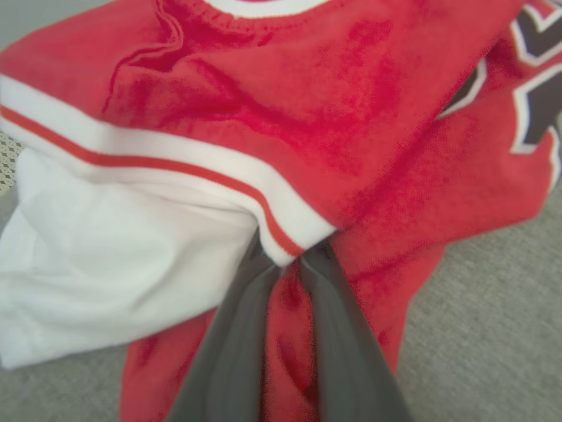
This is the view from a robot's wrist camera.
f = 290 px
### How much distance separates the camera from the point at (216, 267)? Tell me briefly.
3.4 in from the camera.

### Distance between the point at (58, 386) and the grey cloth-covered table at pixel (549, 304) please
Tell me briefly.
Roughly 6.1 in in a straight line.

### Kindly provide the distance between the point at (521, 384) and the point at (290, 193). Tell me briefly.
Estimated: 3.4 in.

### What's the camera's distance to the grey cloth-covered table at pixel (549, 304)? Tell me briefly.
3.5 in.

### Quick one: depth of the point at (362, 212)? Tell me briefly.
Maybe 3.4 in.

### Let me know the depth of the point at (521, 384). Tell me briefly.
Maybe 3.2 in.

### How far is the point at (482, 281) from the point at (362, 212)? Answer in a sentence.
It's about 1.8 in.

